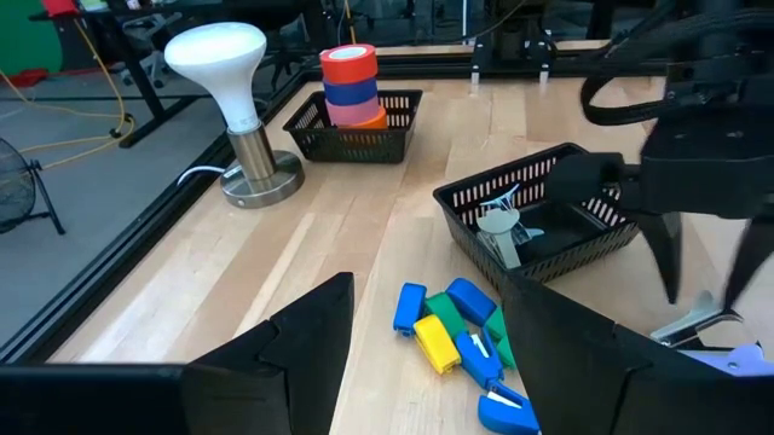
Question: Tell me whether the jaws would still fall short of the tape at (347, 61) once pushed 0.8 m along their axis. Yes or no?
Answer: no

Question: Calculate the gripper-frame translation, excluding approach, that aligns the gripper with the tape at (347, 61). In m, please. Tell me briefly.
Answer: Just 0.058 m left and 0.076 m up.

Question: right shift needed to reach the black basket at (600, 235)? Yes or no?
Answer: yes

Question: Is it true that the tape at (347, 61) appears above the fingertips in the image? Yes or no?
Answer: Yes.

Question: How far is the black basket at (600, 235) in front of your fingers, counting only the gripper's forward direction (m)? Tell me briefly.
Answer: Roughly 0.183 m.

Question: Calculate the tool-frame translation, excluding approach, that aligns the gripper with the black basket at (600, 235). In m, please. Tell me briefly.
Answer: The gripper should go 0.151 m right and 0.056 m down.

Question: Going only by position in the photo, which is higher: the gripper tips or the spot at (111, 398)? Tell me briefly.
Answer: The gripper tips are higher in the photo.

